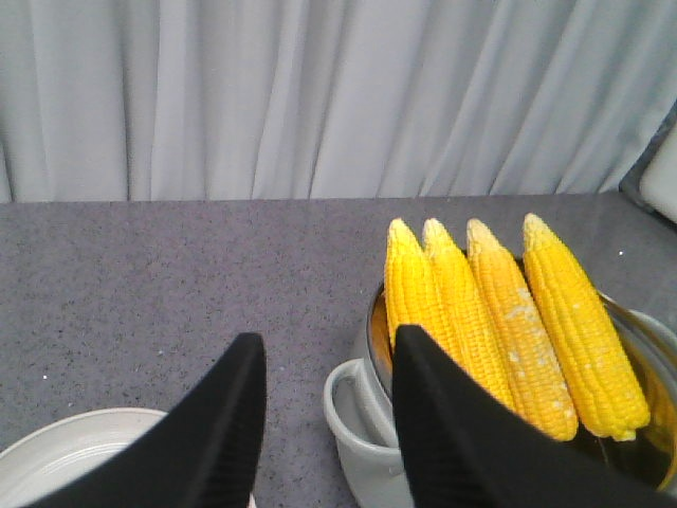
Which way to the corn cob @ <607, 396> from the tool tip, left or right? Right
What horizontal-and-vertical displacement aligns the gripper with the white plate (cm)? Left: 19.3 cm and down: 21.6 cm
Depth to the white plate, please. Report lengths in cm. Roughly 37.7 cm
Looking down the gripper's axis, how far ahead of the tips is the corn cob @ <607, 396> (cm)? Roughly 20.0 cm
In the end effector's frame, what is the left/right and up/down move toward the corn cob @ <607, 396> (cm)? Right: 20.2 cm and down: 17.3 cm
